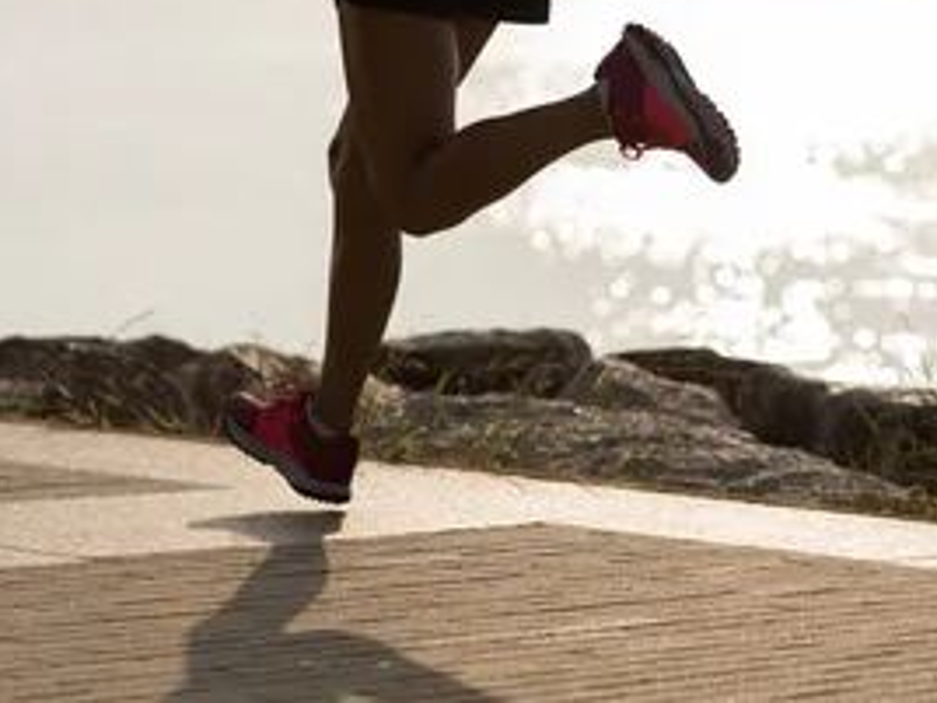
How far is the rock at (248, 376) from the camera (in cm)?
1088.3
